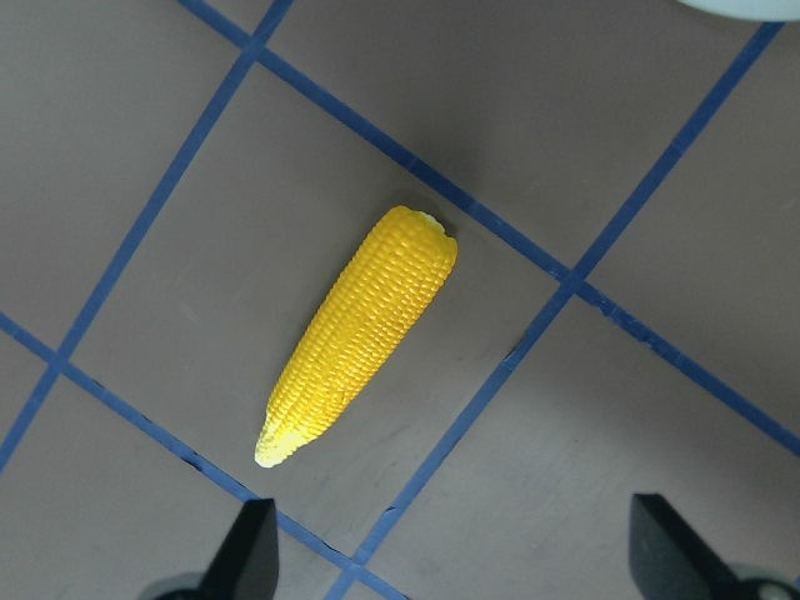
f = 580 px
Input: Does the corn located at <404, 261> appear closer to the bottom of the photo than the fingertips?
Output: No
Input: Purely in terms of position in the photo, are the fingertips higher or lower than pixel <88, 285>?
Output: Lower
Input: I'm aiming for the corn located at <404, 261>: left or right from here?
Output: Left
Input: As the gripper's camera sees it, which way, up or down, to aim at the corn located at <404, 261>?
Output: Up
